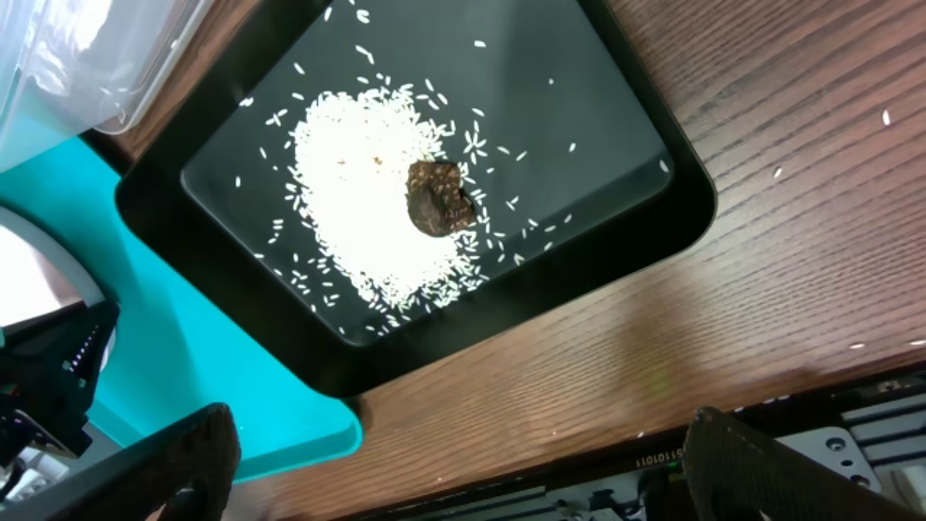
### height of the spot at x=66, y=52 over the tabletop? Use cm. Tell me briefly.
It's 2.4 cm up.

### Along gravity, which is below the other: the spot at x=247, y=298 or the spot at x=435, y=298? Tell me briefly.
It's the spot at x=435, y=298.

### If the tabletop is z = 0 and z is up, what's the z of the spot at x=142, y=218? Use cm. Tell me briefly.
Its height is 3.6 cm.

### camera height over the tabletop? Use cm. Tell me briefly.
It's 23.1 cm up.

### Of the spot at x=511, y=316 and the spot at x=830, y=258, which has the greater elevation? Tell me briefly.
The spot at x=511, y=316 is higher.

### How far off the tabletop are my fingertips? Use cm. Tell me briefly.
I'd estimate 17.4 cm.

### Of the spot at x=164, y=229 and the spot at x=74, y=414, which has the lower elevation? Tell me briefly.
It's the spot at x=164, y=229.

